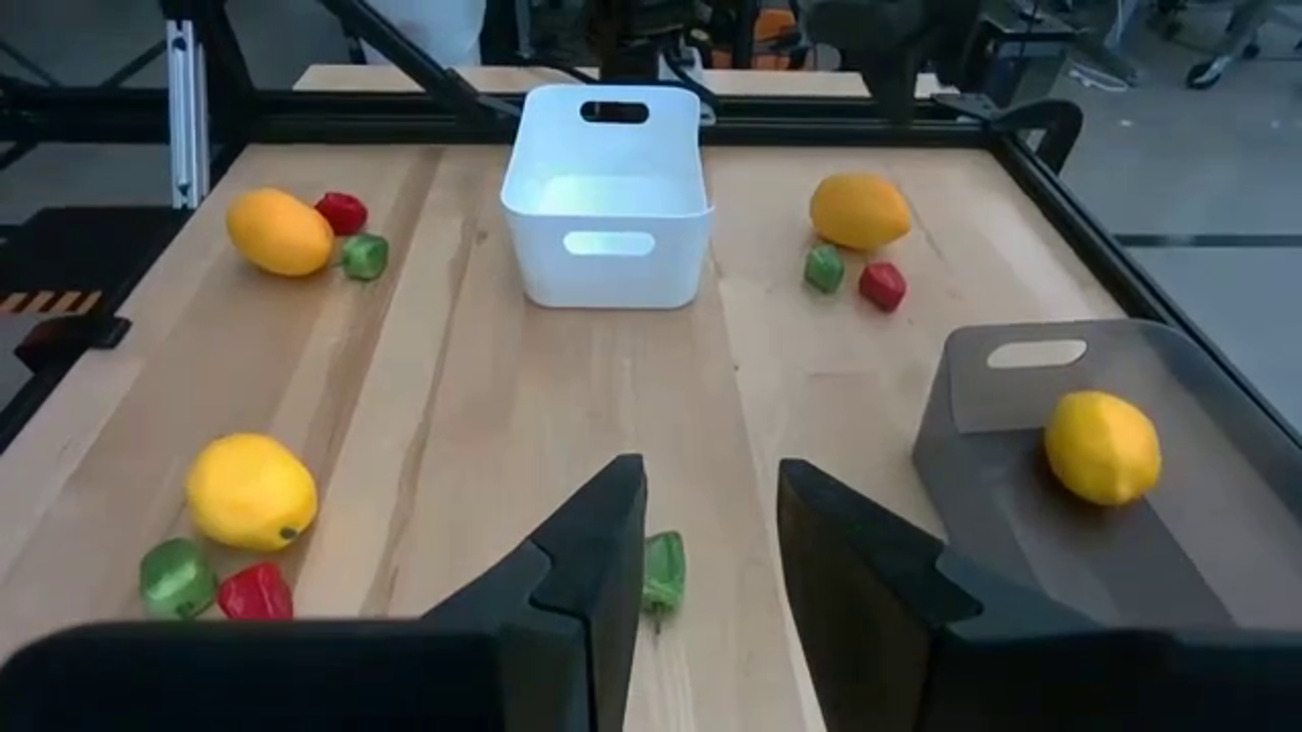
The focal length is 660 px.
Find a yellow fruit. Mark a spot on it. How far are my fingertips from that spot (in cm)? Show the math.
Where the fingertips would meet: pixel (717, 482), depth: about 10.9 cm
Yellow fruit: pixel (1101, 436), depth: about 34.1 cm
Ahead = object depth - fingertip depth = 34.1 - 10.9 = 23.2 cm
Right of the fingertips: about 22.4 cm
Down from the fingertips: about 1.6 cm
Distance = sqrt(ahead^2 + right^2 + down^2) = sqrt(23.2^2 + 22.4^2 + 1.6^2) = 32.3 cm
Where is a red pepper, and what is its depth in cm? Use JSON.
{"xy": [255, 598], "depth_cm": 29.0}
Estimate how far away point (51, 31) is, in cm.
281.7
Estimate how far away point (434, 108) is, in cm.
64.2
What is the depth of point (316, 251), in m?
0.46
